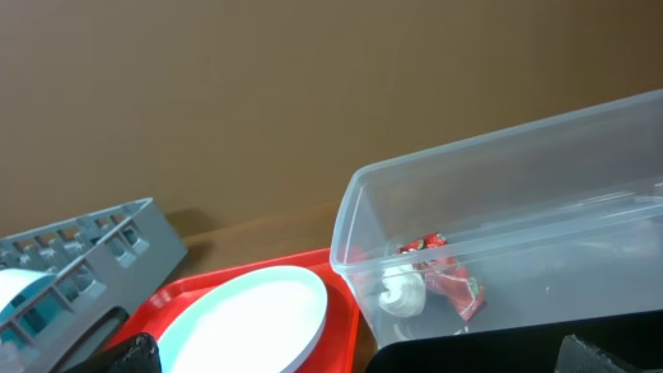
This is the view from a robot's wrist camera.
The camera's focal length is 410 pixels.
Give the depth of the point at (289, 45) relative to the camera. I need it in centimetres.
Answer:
Looks like 55.9 centimetres.
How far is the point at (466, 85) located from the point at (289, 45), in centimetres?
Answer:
About 24.0 centimetres.
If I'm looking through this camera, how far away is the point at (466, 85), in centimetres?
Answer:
The point at (466, 85) sits about 53.9 centimetres away.
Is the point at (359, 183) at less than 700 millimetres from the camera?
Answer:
Yep.
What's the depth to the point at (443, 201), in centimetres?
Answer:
43.0 centimetres, roughly.
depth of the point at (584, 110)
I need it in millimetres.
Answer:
371 millimetres, roughly.
